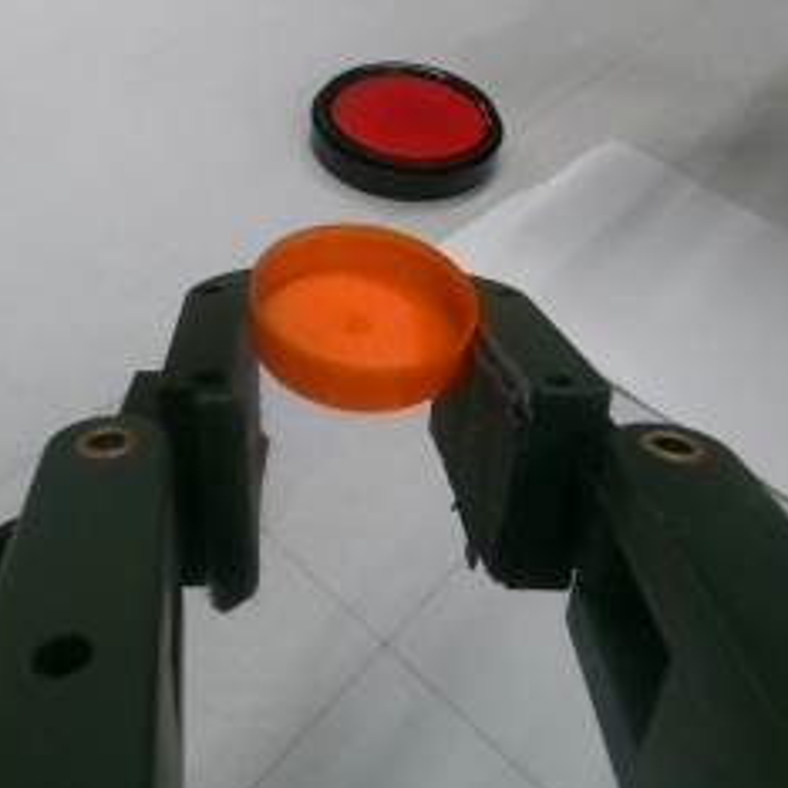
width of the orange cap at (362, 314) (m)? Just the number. 0.032
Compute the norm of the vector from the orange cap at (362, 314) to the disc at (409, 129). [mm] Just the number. 173
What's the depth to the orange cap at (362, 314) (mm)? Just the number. 109
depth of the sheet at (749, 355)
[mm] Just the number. 217
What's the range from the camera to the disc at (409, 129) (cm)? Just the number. 25.7
